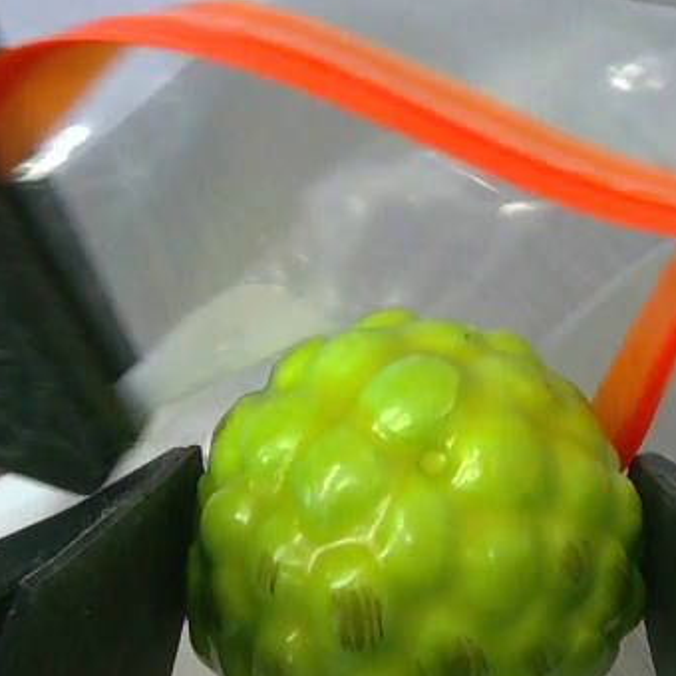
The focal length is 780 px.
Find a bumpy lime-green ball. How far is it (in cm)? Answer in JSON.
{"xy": [416, 579], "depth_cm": 9.8}
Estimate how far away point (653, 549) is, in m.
0.129
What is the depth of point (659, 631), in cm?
12.8
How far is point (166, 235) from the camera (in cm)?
47.8
